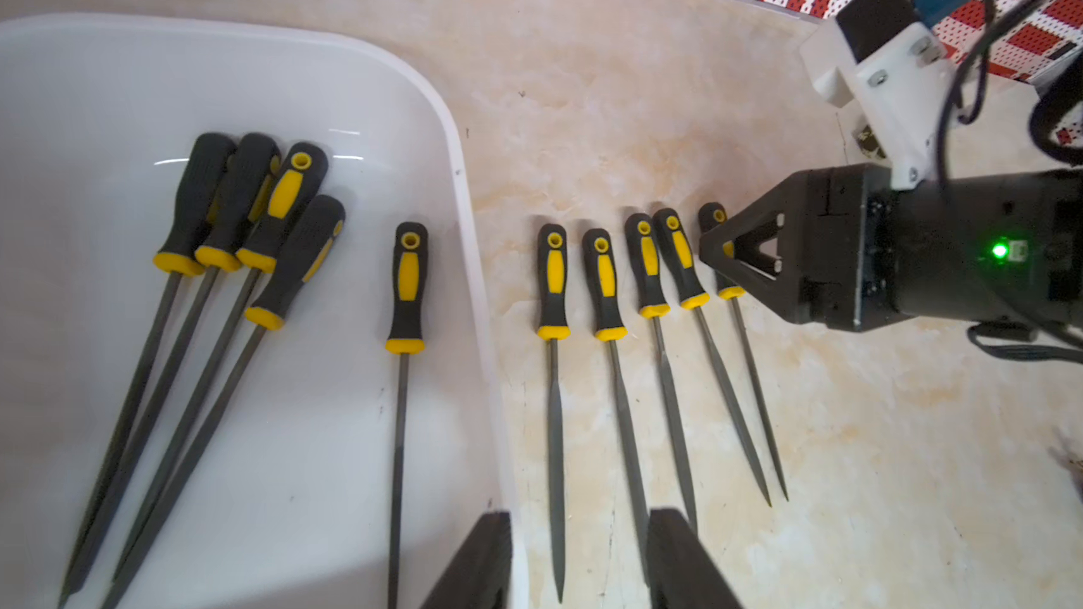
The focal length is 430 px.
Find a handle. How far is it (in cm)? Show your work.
Location: (214, 146)
Opposite edges: (176, 272), (223, 135)
Span in pixels = √((223 - 176)² + (272 - 135)²) = 145 px
Actual span ≈ 6.2 cm
Distance from the camera = focal length · actual span / span in pixels = 430 · 6.2 / 145 = 18.4 cm
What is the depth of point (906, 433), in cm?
29.9
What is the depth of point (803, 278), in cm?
20.3
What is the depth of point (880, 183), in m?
0.182
